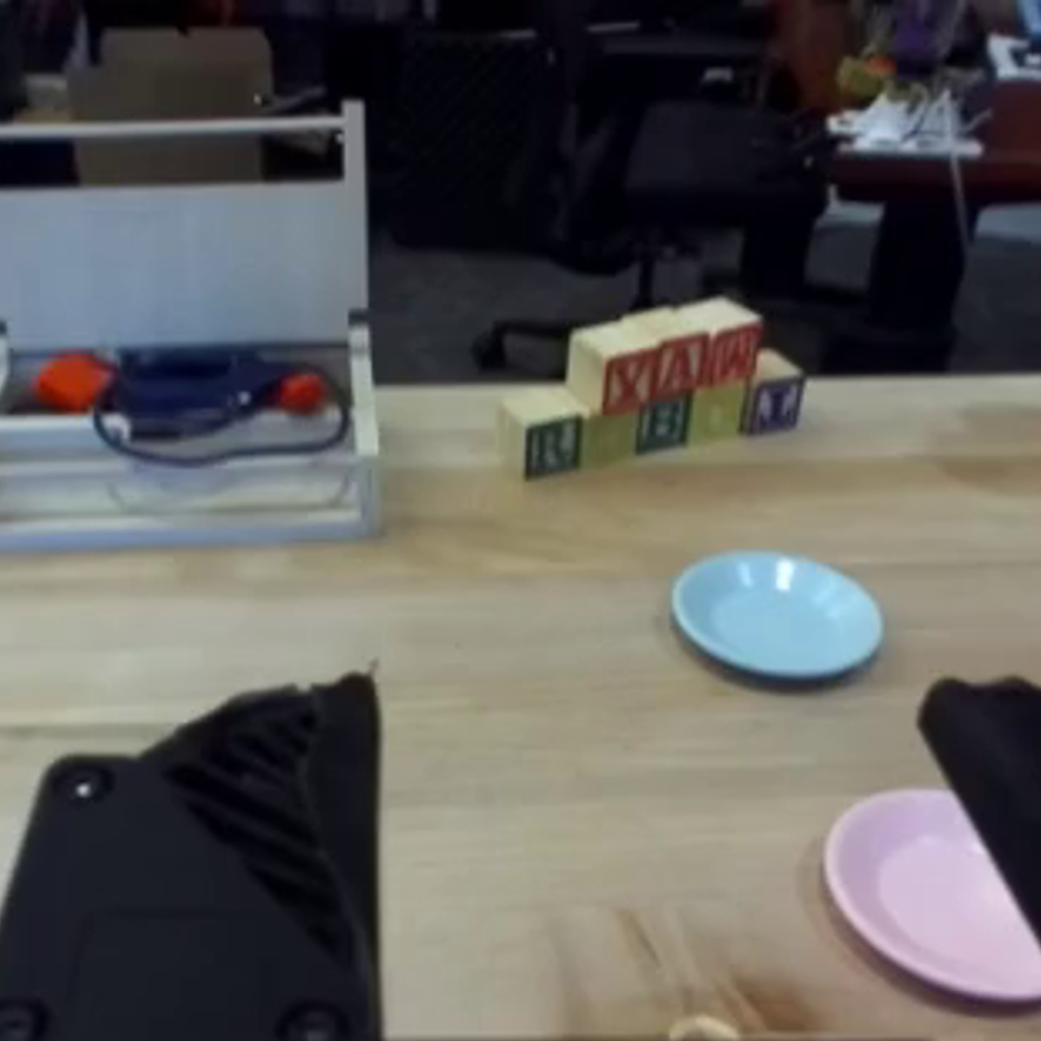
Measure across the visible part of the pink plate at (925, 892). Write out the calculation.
Real span ≈ 7.4 cm
Opposite edges: (864, 797), (982, 1004)
Span in pixels = √((982 - 864)² + (1004 - 797)²) = 238 px
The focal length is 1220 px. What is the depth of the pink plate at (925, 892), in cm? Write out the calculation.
Distance from the camera = focal length · real span / span in pixels = 1220 · 7.4 / 238 = 37.9 cm
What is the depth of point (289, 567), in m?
0.525
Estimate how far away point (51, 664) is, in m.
0.473
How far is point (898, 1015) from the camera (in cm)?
34.0
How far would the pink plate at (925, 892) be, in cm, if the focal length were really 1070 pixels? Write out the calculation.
Distance from the camera = focal length · real span / span in pixels = 1070 · 7.4 / 238 = 33.3 cm
